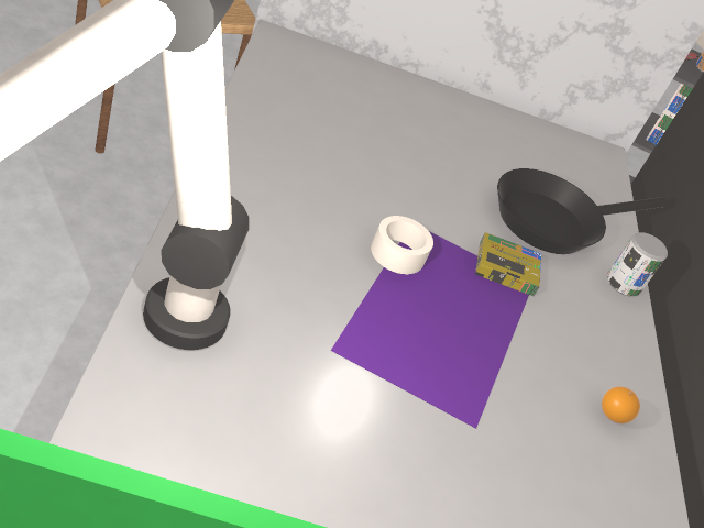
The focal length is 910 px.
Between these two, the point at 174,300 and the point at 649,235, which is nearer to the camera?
the point at 174,300

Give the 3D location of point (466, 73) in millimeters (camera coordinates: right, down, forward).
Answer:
(273, -454, 2156)

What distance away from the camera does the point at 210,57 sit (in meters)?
1.075

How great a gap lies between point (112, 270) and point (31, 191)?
0.356 metres

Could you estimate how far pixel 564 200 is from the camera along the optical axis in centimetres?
194.2

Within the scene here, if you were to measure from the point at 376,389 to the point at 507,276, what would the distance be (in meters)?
0.404

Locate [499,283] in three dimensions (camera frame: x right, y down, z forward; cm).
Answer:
(27.5, 3.6, 168.6)

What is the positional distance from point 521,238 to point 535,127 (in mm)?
462

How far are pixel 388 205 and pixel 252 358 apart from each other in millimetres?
515

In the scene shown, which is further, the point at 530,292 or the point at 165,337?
the point at 530,292

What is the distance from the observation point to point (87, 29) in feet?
3.239

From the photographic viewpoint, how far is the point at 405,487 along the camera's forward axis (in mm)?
1287

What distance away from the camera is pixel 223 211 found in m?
1.224

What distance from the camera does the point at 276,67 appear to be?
6.576ft

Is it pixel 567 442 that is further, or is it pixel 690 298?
pixel 690 298

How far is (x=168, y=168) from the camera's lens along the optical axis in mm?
2761

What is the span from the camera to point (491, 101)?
2190mm
